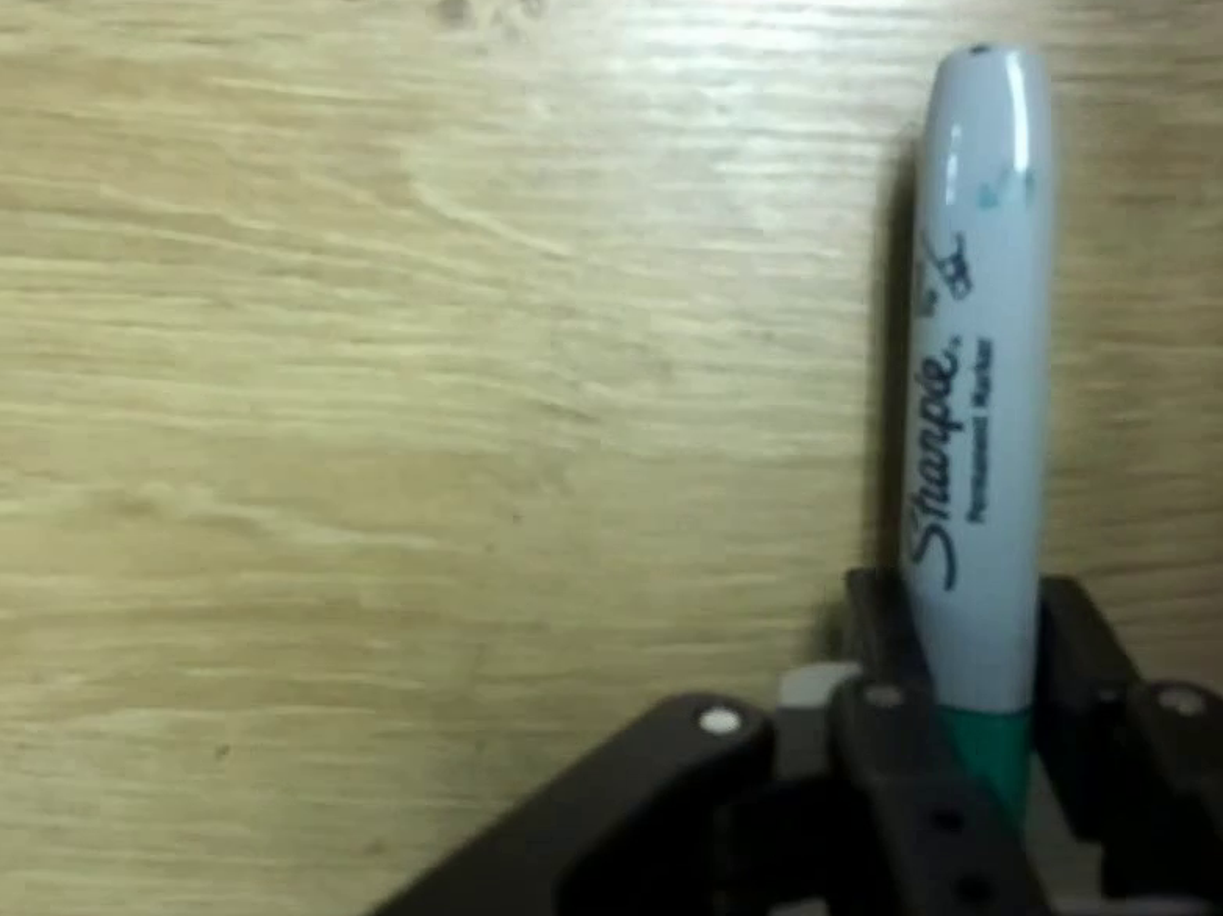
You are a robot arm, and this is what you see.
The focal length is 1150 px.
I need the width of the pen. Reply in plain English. Probably around 1.8cm.
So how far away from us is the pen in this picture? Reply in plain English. 14.9cm.
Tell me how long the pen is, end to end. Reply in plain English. Probably 8.6cm.
